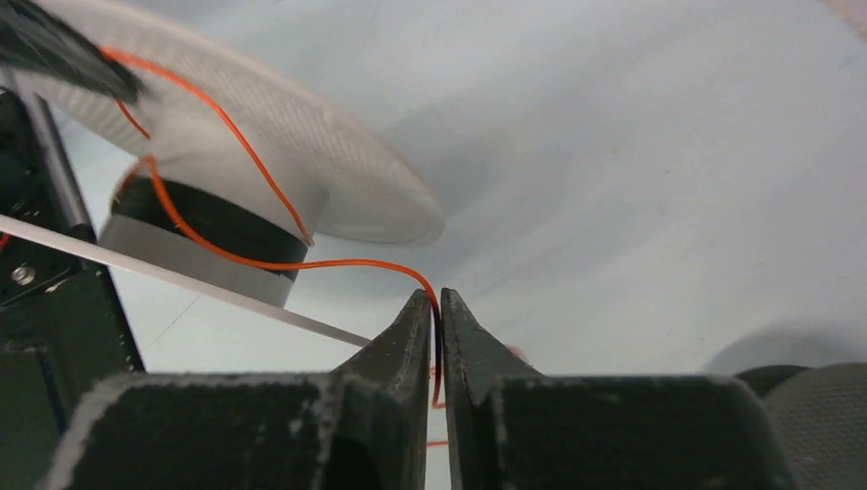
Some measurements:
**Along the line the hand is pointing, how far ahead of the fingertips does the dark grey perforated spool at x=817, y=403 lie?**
1.3 centimeters

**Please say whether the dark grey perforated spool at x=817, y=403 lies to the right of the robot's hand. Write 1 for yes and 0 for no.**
1

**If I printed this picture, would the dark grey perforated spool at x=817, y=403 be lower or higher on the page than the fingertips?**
lower

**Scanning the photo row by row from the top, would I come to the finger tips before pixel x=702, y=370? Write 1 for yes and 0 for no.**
1

